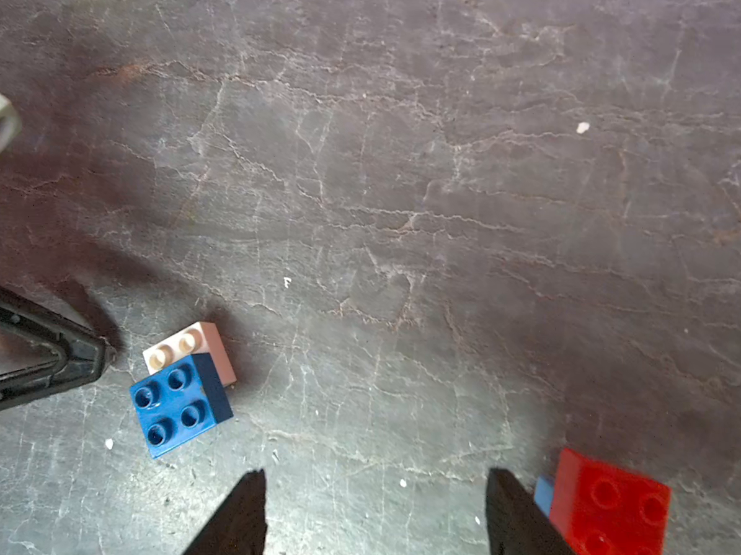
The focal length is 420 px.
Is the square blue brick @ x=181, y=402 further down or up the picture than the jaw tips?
The square blue brick @ x=181, y=402 is further up in the picture.
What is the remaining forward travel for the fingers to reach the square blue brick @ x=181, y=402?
0.077 m.
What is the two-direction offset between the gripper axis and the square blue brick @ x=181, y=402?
In gripper coordinates, pointing the fingers straight at the square blue brick @ x=181, y=402 calls for a shift of 0.085 m to the left and 0.047 m down.
